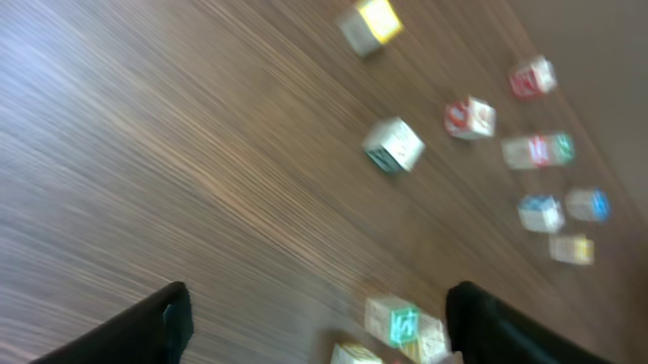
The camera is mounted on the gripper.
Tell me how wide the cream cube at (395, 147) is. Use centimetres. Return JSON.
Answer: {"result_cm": 4.8}
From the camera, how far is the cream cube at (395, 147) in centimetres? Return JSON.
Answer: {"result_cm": 26.4}
